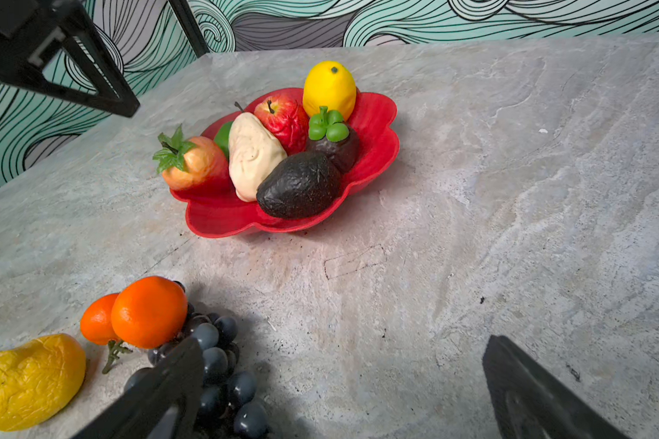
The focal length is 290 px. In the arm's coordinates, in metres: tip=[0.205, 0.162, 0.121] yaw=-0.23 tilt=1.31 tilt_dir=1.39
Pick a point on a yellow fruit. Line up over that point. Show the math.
Yellow fruit: pixel (31, 376)
Spot straight below the gripper: (377, 432)
Gap right in the picture ≈ -0.232 m
Gap up in the picture ≈ 0.031 m
Picture right, in the arm's axes = (cos(yaw), sin(yaw)) = (cos(-0.23), sin(-0.23)) = (0.974, -0.228)
Picture up, in the arm's axes = (-sin(yaw), cos(yaw)) = (0.228, 0.974)
Move = gap right × picture right + gap up × picture up = -0.232 × (0.974, -0.228) + 0.031 × (0.228, 0.974) = (-0.219, 0.083) m
New position = tip + move = (0.205, 0.162) + (-0.219, 0.083) = (-0.014, 0.245) m
Distance to move = √((-0.219)² + 0.083²) = 0.234 m
Lined up before the move (within 0.02 m)? 0.234 ≥ 0.02, so no
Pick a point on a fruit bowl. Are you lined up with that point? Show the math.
Fruit bowl: pixel (217, 214)
Spot straight below the gripper: (377, 432)
Gap right in the picture ≈ -0.143 m
Gap up in the picture ≈ 0.164 m
Picture right, in the arm's axes = (cos(yaw), sin(yaw)) = (cos(-0.23), sin(-0.23)) = (0.974, -0.228)
Picture up, in the arm's axes = (-sin(yaw), cos(yaw)) = (0.228, 0.974)
Move = gap right × picture right + gap up × picture up = -0.143 × (0.974, -0.228) + 0.164 × (0.228, 0.974) = (-0.102, 0.192) m
New position = tip + move = (0.205, 0.162) + (-0.102, 0.192) = (0.103, 0.354) m
Distance to move = √((-0.102)² + 0.192²) = 0.217 m
Lined up (within 0.02 m)? 0.217 ≥ 0.02, so no
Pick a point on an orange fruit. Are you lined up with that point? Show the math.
Orange fruit: pixel (148, 313)
Spot straight below the gripper: (377, 432)
Gap right in the picture ≈ -0.136 m
Gap up in the picture ≈ 0.051 m
Picture right, in the arm's axes = (cos(yaw), sin(yaw)) = (cos(-0.23), sin(-0.23)) = (0.974, -0.228)
Picture up, in the arm's axes = (-sin(yaw), cos(yaw)) = (0.228, 0.974)
Move = gap right × picture right + gap up × picture up = -0.136 × (0.974, -0.228) + 0.051 × (0.228, 0.974) = (-0.121, 0.081) m
New position = tip + move = (0.205, 0.162) + (-0.121, 0.081) = (0.084, 0.243) m
Distance to move = √((-0.121)² + 0.081²) = 0.146 m
Lined up (within 0.02 m)? 0.146 ≥ 0.02, so no
